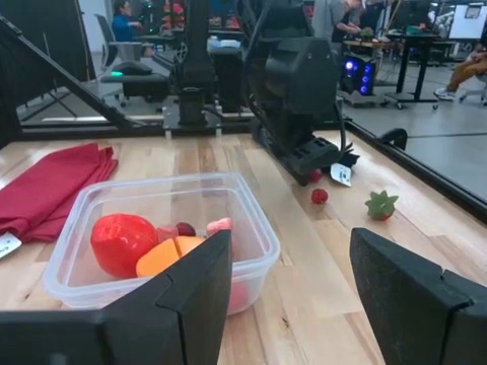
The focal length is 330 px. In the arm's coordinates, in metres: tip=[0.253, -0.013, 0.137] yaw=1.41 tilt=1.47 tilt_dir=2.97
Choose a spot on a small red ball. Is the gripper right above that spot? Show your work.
Small red ball: at (319, 194)
Spot straight below the gripper: below the picture
Gap right in the picture ≈ 0.081 m
Gap up in the picture ≈ 0.319 m
Picture right, in the arm's axes = (cos(yaw), sin(yaw)) = (cos(1.41), sin(1.41)) = (0.160, 0.987)
Picture up, in the arm's axes = (-sin(yaw), cos(yaw)) = (-0.987, 0.160)
Move = gap right × picture right + gap up × picture up = 0.081 × (0.160, 0.987) + 0.319 × (-0.987, 0.160) = (-0.302, 0.131) m
Target = tip + move = (0.253, -0.013) + (-0.302, 0.131) = (-0.049, 0.118) m
Length of the move = √((-0.302)² + 0.131²) = 0.329 m
Lined up (within 0.02 m)? 0.329 ≥ 0.02, so no
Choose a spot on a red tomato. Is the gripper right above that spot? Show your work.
Red tomato: at (123, 236)
Spot straight below the gripper: below the picture
Gap right in the picture ≈ -0.126 m
Gap up in the picture ≈ 0.154 m
Picture right, in the arm's axes = (cos(yaw), sin(yaw)) = (cos(1.41), sin(1.41)) = (0.160, 0.987)
Picture up, in the arm's axes = (-sin(yaw), cos(yaw)) = (-0.987, 0.160)
Move = gap right × picture right + gap up × picture up = -0.126 × (0.160, 0.987) + 0.154 × (-0.987, 0.160) = (-0.172, -0.100) m
Target = tip + move = (0.253, -0.013) + (-0.172, -0.100) = (0.081, -0.113) m
Length of the move = √((-0.172)² + (-0.100)²) = 0.199 m
Lined up (within 0.02 m)? 0.199 ≥ 0.02, so no
